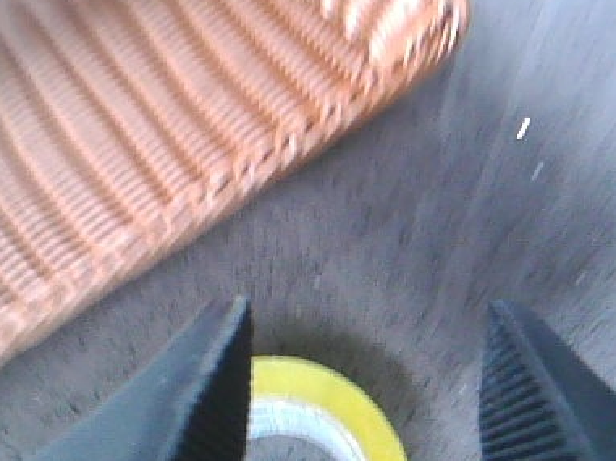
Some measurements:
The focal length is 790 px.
Check whether the distance from the camera to the spot at pixel (215,148) exceeds 90 centimeters. -> no
Estimate the camera's range to the spot at pixel (435,453). -> 35.2 centimeters
Depth estimate for the spot at pixel (480,295), please. -> 38.2 centimeters
Let me know the depth of the spot at pixel (251,67). -> 43.1 centimeters
How far off is the spot at pixel (209,432) from whoever took this picture? -> 7.9 centimeters
